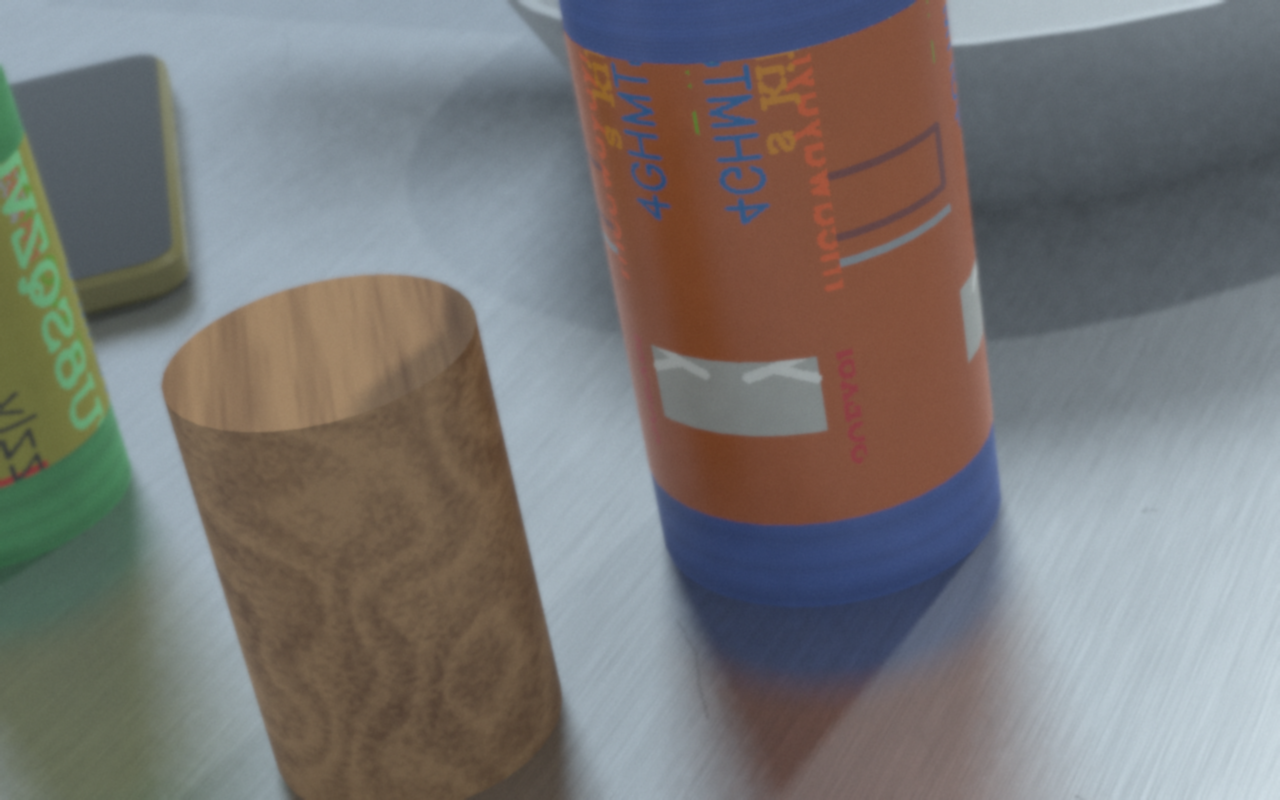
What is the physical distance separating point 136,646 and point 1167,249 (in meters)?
0.201

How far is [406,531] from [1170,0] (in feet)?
0.959

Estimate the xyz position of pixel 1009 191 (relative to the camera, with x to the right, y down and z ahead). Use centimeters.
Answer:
(7.2, -4.1, 46.0)

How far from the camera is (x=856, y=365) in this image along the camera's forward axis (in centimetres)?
33.8

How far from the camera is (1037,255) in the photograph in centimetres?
44.6

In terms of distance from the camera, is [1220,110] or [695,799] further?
[1220,110]

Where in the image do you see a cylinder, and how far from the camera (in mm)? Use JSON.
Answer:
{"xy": [368, 537], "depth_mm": 309}

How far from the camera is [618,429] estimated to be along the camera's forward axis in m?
0.415

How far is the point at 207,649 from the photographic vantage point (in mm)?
376

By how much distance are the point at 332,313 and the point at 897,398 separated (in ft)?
0.271

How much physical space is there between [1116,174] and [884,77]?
0.149 m

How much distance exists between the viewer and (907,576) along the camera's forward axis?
35.7 centimetres

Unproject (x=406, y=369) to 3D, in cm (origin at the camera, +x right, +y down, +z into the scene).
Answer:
(-3.1, -0.4, 30.9)

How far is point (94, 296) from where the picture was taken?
1.618 ft

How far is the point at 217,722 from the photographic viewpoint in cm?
35.8

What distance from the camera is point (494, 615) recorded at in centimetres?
32.5

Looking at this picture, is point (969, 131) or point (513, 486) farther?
point (969, 131)

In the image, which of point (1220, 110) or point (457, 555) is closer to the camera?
point (457, 555)
